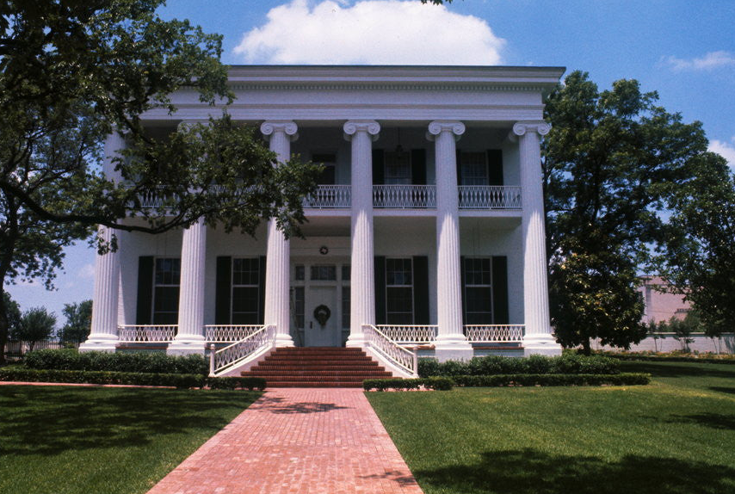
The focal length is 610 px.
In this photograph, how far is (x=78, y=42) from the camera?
8.66 metres

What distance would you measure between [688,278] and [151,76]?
1000cm

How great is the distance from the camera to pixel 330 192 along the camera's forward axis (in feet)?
65.8

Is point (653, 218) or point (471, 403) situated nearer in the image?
point (471, 403)

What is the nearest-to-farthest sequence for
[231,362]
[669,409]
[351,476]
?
[351,476] → [669,409] → [231,362]

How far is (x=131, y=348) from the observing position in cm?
1846

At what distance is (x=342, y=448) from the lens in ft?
26.6

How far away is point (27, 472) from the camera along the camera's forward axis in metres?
6.32

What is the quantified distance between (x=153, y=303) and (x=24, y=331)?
1702 cm

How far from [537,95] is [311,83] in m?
7.28

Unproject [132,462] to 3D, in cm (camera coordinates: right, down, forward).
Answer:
(-270, 247, 691)

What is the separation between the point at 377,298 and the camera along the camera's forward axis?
20382 mm

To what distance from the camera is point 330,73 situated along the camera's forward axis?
62.9 ft

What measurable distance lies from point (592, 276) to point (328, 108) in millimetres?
10566

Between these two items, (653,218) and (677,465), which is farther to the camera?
(653,218)

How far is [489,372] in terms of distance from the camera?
17.0 meters

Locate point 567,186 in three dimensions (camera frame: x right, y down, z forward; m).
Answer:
(8.09, -2.47, 24.77)

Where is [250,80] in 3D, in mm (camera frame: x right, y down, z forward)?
(-3708, -5292, 18980)

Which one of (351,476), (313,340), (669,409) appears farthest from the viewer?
(313,340)

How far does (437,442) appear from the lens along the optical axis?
832cm

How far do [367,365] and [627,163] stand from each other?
12.1m

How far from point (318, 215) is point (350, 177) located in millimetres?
2553

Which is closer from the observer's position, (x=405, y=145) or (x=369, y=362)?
(x=369, y=362)
